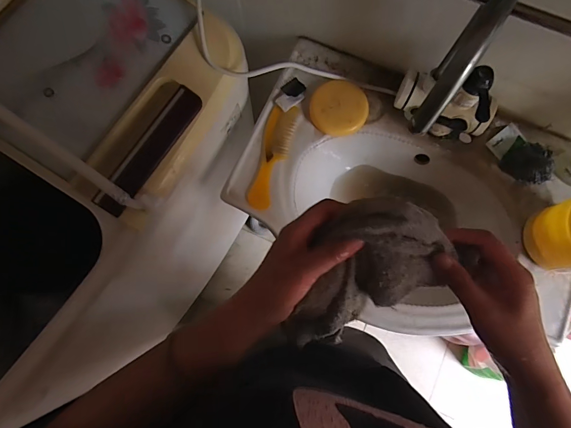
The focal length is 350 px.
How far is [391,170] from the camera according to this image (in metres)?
0.700

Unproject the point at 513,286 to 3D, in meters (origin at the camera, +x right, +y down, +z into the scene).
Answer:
(0.183, 0.059, 0.281)

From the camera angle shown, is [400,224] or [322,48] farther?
[322,48]

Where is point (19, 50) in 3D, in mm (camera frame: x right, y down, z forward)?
(-410, -253, 538)

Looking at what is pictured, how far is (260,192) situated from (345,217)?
1.100 ft

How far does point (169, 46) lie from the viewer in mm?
550

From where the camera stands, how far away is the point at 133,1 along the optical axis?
1.793 ft

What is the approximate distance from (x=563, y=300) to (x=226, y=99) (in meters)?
0.646

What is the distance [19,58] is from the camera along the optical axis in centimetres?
53.6

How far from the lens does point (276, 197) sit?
612 millimetres

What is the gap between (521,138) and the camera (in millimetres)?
622

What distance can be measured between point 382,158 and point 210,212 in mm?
387

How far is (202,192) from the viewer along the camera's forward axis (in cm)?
68.7

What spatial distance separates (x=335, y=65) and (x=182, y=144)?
1.077ft

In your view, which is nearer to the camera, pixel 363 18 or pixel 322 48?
pixel 363 18

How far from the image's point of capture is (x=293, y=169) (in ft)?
2.054

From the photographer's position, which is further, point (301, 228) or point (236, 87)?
point (236, 87)

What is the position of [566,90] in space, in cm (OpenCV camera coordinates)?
(44.1, -19.4, 54.8)

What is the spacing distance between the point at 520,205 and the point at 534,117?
16.0 cm

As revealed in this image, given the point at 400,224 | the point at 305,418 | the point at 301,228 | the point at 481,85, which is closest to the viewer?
the point at 305,418

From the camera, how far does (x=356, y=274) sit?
1.008 feet

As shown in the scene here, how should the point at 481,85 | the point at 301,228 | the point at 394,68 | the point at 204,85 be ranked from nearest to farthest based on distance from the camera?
the point at 301,228, the point at 481,85, the point at 204,85, the point at 394,68

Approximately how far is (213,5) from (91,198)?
40.6 centimetres
